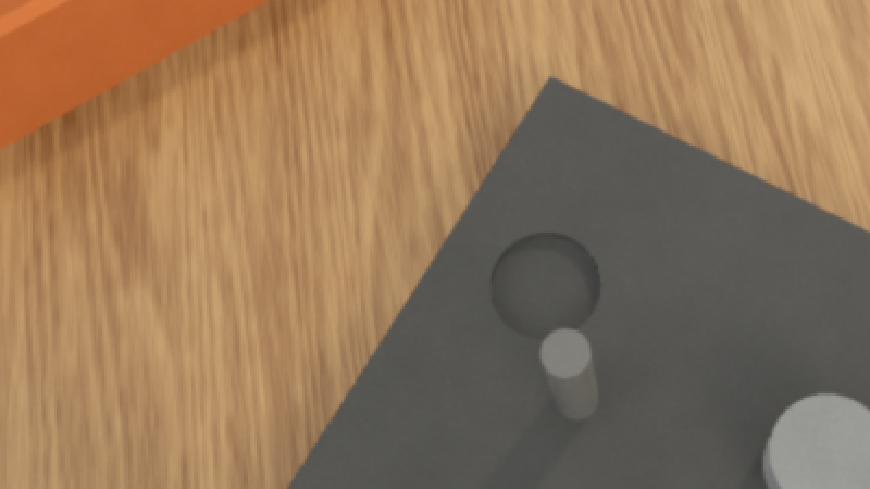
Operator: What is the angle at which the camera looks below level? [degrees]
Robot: 69
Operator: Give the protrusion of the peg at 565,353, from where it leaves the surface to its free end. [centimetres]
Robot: 5
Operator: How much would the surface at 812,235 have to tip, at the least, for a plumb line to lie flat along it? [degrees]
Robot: 90
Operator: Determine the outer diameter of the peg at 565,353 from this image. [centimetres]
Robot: 1
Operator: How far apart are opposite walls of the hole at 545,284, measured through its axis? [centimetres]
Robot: 3
